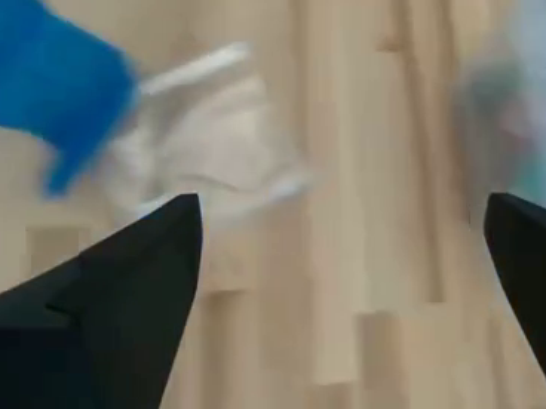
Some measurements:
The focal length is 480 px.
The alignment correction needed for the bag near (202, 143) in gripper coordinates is 10 cm left and 10 cm down.
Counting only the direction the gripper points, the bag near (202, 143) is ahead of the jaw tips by 30 cm.
